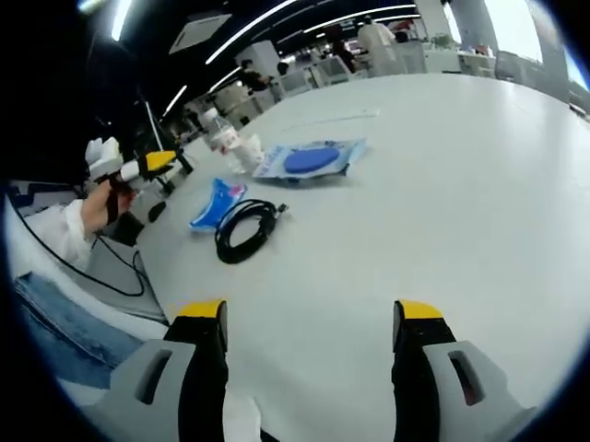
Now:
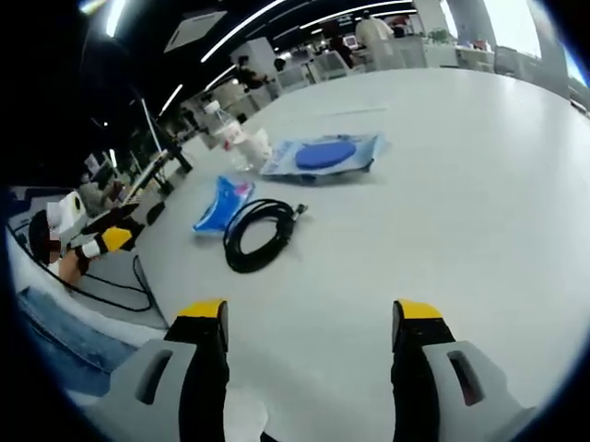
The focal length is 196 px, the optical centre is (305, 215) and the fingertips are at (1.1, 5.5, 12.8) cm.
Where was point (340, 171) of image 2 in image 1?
[320, 175]
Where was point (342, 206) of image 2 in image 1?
[320, 207]
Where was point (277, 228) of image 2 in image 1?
[260, 225]
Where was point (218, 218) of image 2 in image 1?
[213, 216]
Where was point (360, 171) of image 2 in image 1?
[339, 175]
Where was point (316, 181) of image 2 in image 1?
[299, 184]
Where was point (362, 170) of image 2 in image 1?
[340, 174]
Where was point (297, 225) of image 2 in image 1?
[279, 222]
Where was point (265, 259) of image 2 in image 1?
[248, 252]
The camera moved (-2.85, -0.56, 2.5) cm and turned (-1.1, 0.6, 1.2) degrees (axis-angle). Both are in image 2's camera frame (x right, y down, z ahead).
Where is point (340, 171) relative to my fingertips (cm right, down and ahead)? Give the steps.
Same point in image 1: (320, 175)
Lens distortion: small
With the camera's turn undone = (320, 175) rotated by (1.1, -0.6, -1.2) degrees = (317, 171)
Disparity in x = 317 − 340 = -23 px
Pixels from centre = 317 − 305 = 12 px
Depth = (focal length × move right − pixels from centre × move ahead) ÷ disparity = (196 × (-2.85) − 12 × 2.5) ÷ (-23) = (-558.6 − 30) ÷ (-23) = -588.6 ÷ (-23) = 25.6 cm
Right of the camera ≈ 4.8 cm
Down from the camera ≈ -5.9 cm
From the fingertips = (right, down, depth) − fingertips = (4.8, -5.9, 25.6) − (1.1, 5.5, 12.8) = (3.7, -11.4, 12.8) cm
Would closing now pinch that exact spot? no
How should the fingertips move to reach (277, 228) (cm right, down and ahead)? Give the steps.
Same point in image 1: (260, 225)
Lens distortion: small
With the camera's turn undone = (260, 225) rotated by (1.1, -0.6, -1.2) degrees = (258, 222)
Disparity in x = 258 − 277 = -19 px
Pixels from centre = 258 − 305 = -47 px
Depth = (focal length × move right − pixels from centre × move ahead) ÷ disparity = (196 × (-2.85) − (-47) × 2.5) ÷ (-19) = (-558.6 − (-117.5)) ÷ (-19) = -441.1 ÷ (-19) = 23.2 cm
Right of the camera = (x − centre x) × depth ÷ focal length = (277 − 305) × 23.2 ÷ 196 = -3.3 cm
Down from the camera = (y − centre y) × depth ÷ focal length = (228 − 215) × 23.2 ÷ 196 = 1.5 cm
From the fingertips = (right, down, depth) − fingertips = (-3.3, 1.5, 23.2) − (1.1, 5.5, 12.8) = (-4.4, -4.0, 10.4) cm
Would closing now pinch that exact spot? no
